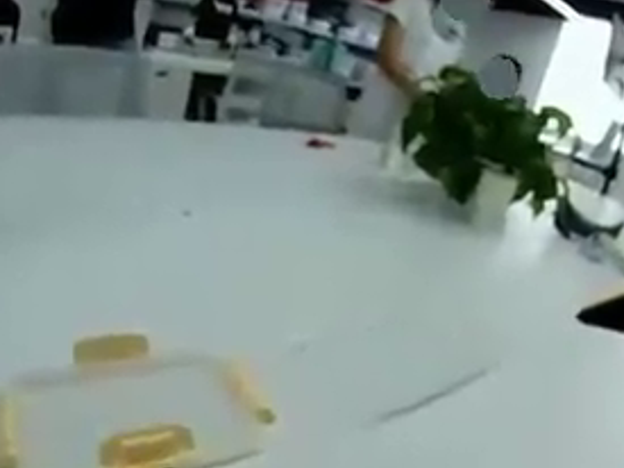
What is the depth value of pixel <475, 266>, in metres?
About 0.700 metres

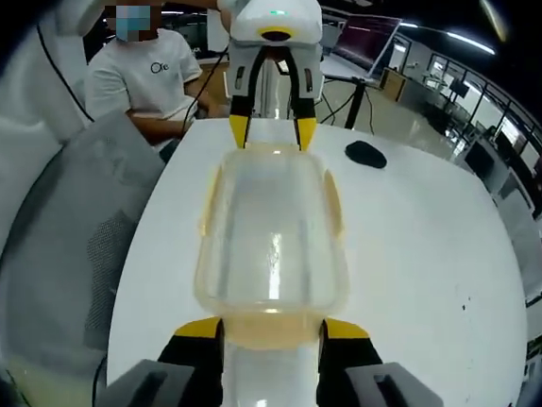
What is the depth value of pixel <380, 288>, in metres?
About 0.234 metres

